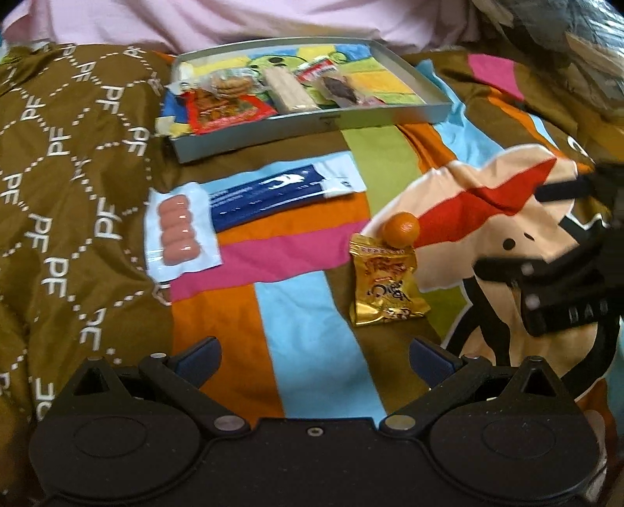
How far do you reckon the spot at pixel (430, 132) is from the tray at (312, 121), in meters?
Just about 0.158 m.

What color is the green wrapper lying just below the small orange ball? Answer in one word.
Gold

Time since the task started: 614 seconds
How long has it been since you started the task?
It has been 614 seconds since I started the task.

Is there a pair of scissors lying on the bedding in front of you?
No, there are no scissors in view.

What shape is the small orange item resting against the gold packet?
Round, like a ball

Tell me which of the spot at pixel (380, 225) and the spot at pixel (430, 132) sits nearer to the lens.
Closer: the spot at pixel (380, 225)

